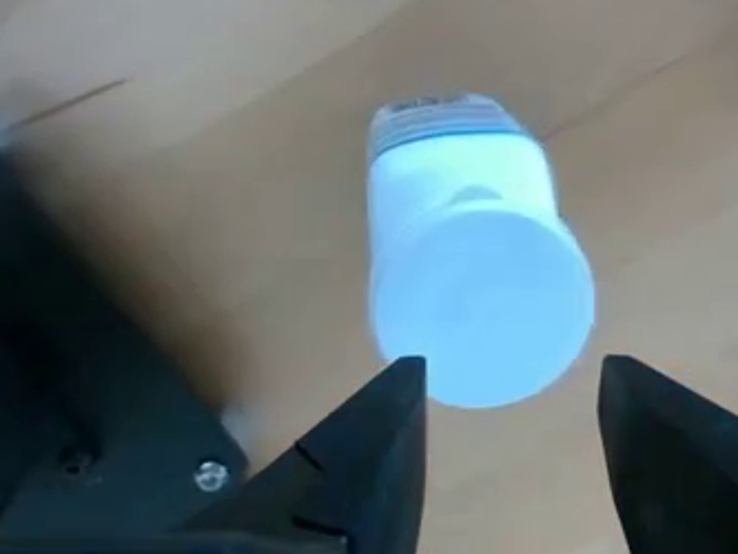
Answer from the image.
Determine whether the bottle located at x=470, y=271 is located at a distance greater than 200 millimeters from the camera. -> no
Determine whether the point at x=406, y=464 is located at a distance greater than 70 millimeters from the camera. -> yes
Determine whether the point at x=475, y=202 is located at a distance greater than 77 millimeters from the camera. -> yes
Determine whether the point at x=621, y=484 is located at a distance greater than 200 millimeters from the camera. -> no
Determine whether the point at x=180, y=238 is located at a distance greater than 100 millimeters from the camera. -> yes
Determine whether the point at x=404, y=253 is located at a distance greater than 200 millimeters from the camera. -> no
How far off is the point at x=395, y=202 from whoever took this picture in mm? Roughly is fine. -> 136 millimeters
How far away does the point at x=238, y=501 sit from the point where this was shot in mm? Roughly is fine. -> 65 millimeters
